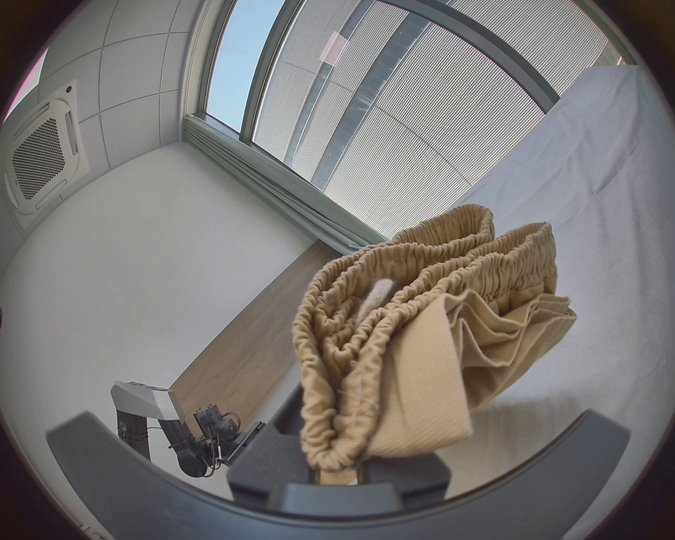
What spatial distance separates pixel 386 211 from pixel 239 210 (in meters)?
1.103

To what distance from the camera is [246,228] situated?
48.56 inches

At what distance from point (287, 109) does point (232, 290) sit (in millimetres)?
1329

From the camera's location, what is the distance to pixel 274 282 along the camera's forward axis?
109.2 centimetres

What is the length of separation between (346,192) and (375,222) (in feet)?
0.970

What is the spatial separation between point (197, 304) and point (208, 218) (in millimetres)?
666

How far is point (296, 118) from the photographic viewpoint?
105.7 cm

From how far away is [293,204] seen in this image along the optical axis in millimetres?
1258

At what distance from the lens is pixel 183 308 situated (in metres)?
0.792

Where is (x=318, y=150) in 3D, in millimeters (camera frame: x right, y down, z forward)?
(-122, -820, 1108)

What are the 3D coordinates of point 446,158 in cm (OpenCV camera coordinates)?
(61.1, -62.5, 81.5)

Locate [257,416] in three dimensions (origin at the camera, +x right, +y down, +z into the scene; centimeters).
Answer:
(-36.8, 68.3, 67.2)

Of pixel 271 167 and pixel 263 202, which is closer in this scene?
pixel 271 167

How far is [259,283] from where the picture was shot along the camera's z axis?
3.509 feet

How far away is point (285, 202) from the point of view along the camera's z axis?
128.4 cm

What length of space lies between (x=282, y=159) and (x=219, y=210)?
2.124 feet

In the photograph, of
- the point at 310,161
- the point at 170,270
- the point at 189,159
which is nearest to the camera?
the point at 170,270

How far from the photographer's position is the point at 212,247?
1050mm

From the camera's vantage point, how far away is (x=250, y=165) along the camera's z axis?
1.237 meters

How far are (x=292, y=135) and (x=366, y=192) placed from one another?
689 mm

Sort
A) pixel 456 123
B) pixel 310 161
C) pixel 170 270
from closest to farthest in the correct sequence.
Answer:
pixel 456 123 → pixel 170 270 → pixel 310 161

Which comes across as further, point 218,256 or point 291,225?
point 291,225

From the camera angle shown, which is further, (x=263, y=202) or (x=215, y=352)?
(x=263, y=202)
